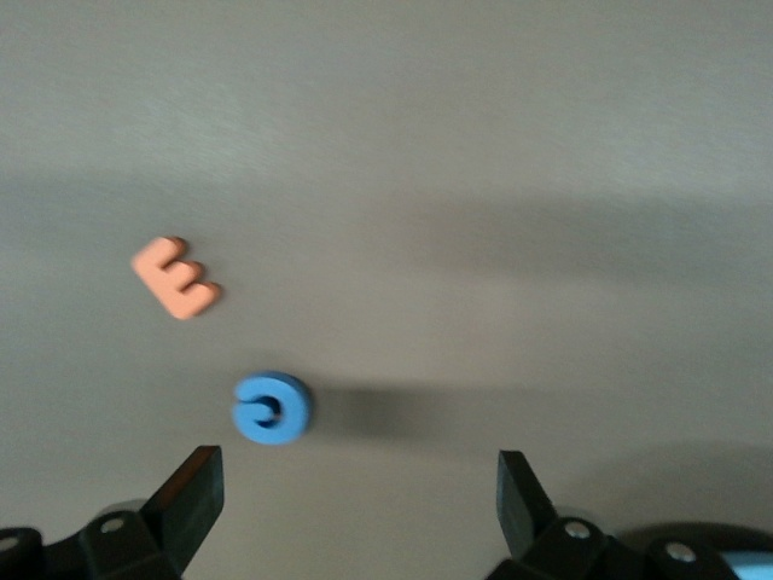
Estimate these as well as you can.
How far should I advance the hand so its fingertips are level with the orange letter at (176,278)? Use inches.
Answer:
1.3
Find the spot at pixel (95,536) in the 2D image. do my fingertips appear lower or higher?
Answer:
higher
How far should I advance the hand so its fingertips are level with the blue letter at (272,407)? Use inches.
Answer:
1.6
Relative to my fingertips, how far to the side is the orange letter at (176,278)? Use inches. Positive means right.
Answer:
-3.1
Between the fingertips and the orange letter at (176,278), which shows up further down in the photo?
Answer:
the fingertips
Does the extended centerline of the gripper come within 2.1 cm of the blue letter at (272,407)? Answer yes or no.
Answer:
no
